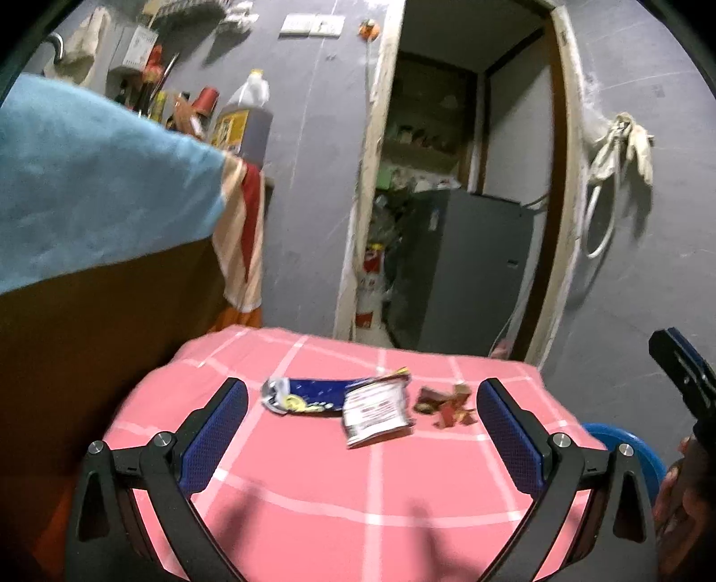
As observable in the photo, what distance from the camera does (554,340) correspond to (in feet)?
2.684

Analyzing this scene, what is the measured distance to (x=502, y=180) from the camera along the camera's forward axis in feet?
4.623

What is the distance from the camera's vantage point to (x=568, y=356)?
794 millimetres

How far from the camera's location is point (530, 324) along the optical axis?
2.924 ft

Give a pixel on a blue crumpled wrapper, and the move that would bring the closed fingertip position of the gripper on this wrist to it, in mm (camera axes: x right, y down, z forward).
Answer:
(304,398), offset (-49, 53, 104)

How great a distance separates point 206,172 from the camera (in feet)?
0.861

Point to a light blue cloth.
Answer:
[90,178]

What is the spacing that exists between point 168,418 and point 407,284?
1.316 metres

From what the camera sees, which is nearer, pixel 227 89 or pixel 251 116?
pixel 251 116

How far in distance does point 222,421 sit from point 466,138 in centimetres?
220.9

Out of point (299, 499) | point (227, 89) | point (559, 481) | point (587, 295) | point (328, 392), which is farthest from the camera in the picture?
point (587, 295)

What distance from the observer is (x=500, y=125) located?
1362 mm

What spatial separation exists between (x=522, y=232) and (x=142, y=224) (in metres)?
1.340

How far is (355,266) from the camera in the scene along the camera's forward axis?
71.1cm

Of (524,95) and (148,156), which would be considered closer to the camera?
(148,156)

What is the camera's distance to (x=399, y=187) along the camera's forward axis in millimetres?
1731

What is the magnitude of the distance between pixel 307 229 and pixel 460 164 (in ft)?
5.391

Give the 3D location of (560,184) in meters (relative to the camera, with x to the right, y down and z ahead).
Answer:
(0.724, -0.422, 0.730)

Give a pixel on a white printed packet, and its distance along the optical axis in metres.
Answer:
[378,410], 0.225 metres

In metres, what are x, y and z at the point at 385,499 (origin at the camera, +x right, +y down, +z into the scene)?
(0.018, 0.137, 0.154)

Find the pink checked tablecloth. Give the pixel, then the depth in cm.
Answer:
(313, 484), 15.7 cm
